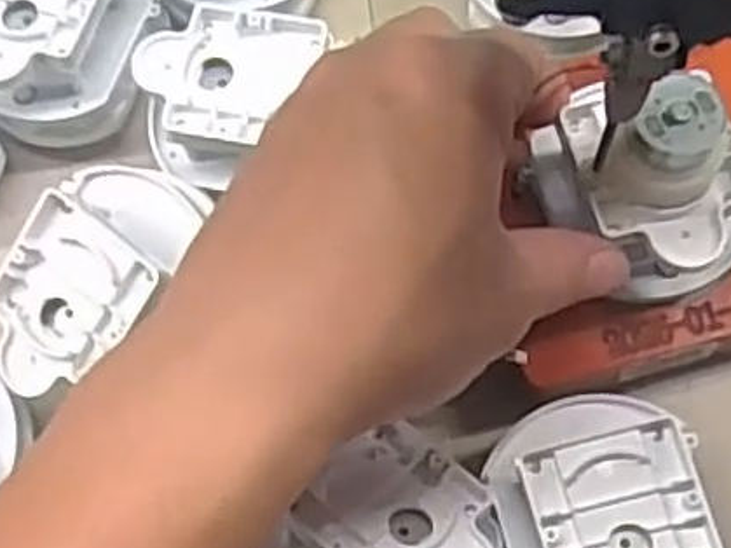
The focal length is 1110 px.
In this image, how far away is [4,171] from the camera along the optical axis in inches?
14.85

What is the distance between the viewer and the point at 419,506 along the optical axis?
0.290 m

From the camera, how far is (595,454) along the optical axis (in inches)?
11.51

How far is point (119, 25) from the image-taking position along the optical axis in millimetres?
370

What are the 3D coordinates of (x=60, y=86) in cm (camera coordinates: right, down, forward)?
(-10.1, -6.1, 37.1)

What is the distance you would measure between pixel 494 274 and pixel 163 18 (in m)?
0.179

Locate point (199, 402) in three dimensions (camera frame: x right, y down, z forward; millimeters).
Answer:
(-33, 25, 215)

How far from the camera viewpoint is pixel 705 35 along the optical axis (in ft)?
0.785

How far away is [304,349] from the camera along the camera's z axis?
0.219 metres

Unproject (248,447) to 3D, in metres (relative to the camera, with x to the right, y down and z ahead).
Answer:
(-0.023, 0.034, 0.211)

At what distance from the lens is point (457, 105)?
244 mm

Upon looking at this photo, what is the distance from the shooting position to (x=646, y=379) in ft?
1.115

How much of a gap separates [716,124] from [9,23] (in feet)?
0.702

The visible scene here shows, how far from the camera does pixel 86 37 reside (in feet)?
1.144
